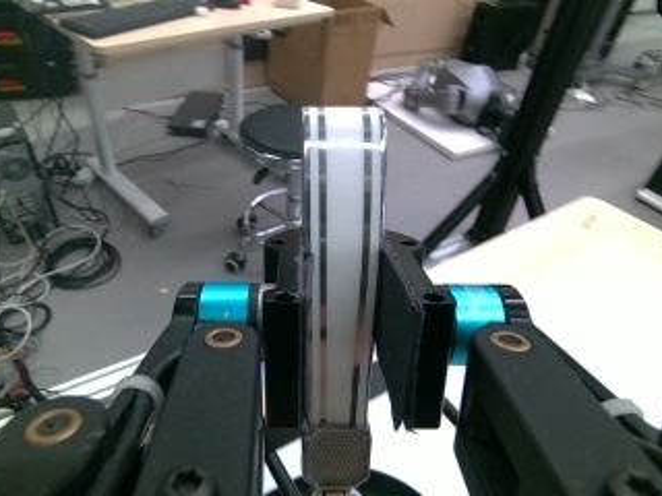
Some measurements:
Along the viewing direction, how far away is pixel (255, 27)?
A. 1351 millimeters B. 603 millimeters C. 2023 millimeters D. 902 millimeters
A.

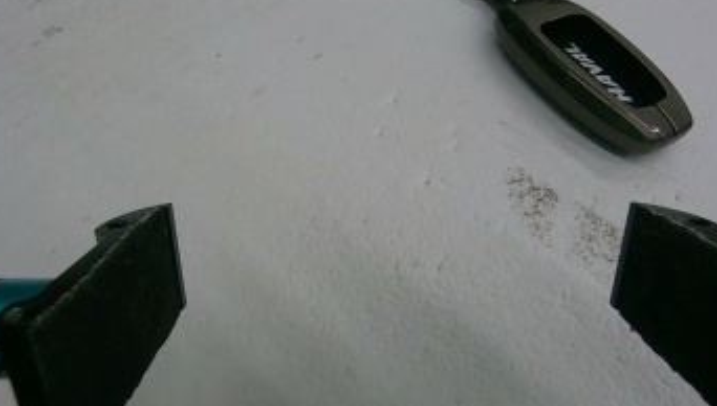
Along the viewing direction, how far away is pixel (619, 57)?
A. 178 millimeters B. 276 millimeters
A.

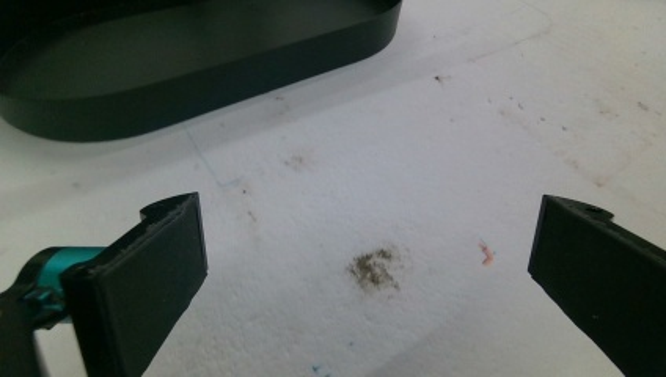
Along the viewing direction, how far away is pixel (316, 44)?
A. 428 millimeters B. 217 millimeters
B.

